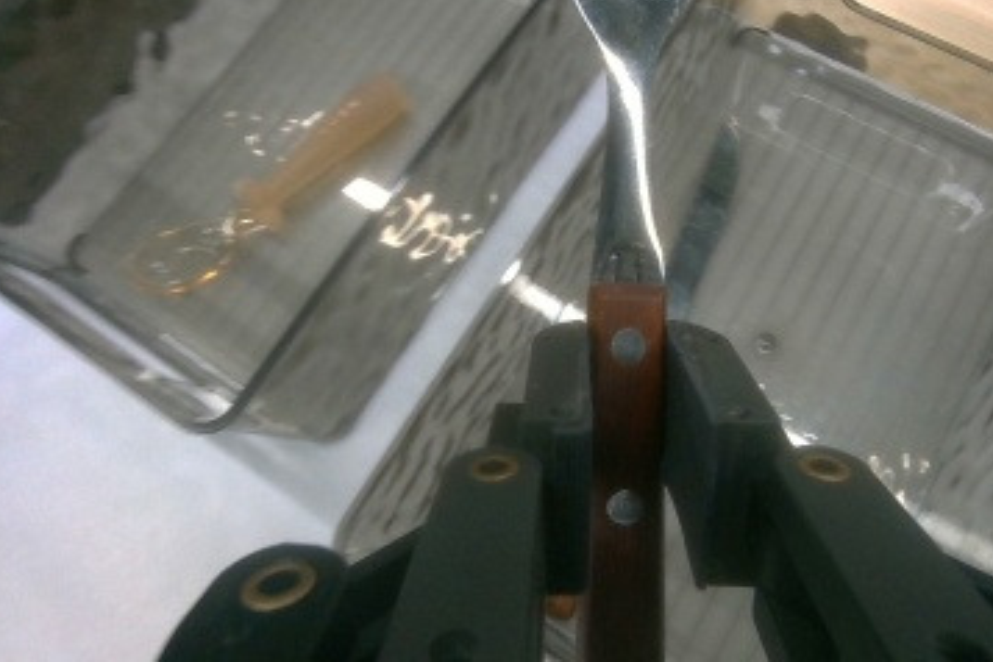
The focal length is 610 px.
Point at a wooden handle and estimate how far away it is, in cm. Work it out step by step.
Pixel: (374, 107)
Edge pixels: (249, 213), (400, 90)
Apparent span = √((400 − 249)² + (213 − 90)²) = 195 px
Actual span ≈ 8.0 cm
Distance from the camera = focal length × actual span ÷ apparent span = 610 × 8.0 ÷ 195 = 25.0 cm
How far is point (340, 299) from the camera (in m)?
0.176
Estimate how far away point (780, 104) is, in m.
0.259
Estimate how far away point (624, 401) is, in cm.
8.8
